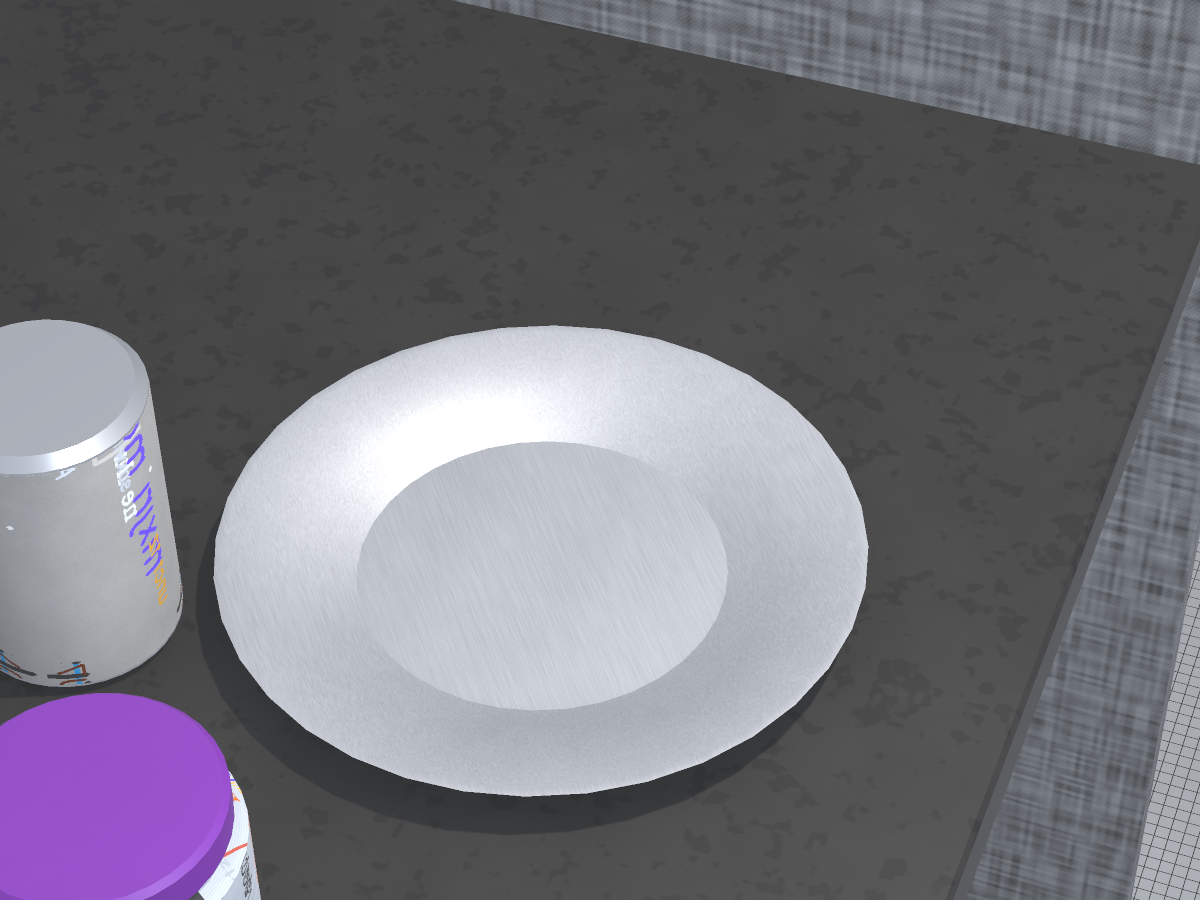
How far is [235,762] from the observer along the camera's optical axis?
97.8 centimetres

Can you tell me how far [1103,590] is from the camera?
1466mm

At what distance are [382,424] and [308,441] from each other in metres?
0.029

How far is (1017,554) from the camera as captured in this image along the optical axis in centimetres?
104.3

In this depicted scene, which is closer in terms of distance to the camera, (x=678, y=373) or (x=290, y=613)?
(x=290, y=613)

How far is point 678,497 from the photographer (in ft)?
3.479

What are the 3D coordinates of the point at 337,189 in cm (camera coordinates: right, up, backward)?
(-10.8, 10.7, -119.8)

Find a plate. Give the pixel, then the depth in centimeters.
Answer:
(540, 560), 103.8 centimeters

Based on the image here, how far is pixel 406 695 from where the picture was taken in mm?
988

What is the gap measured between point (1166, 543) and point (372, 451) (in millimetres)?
511

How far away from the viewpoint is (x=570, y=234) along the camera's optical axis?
46.26 inches

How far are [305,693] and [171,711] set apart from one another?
123 mm

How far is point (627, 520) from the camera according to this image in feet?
3.452

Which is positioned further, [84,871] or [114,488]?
[114,488]

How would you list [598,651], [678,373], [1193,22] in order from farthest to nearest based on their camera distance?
1. [1193,22]
2. [678,373]
3. [598,651]

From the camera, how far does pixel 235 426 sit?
1096mm

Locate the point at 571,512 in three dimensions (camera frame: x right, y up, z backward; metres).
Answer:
(-0.010, -0.023, -1.055)
